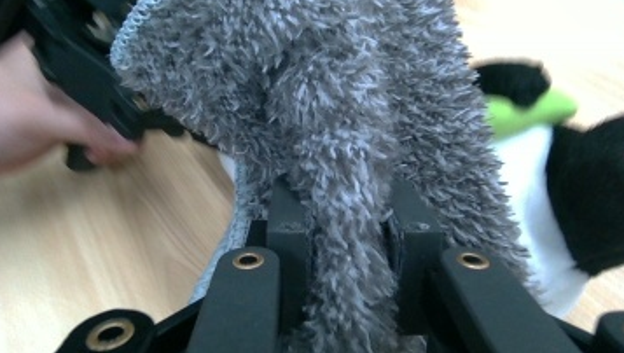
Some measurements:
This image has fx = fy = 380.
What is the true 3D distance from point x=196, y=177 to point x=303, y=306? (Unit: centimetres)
22.3 centimetres
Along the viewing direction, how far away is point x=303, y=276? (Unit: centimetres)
7.8 centimetres
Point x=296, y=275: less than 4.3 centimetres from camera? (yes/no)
No
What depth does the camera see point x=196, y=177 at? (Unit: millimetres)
283 millimetres
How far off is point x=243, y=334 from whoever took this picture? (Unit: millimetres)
53 millimetres
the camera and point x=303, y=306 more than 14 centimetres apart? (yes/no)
No
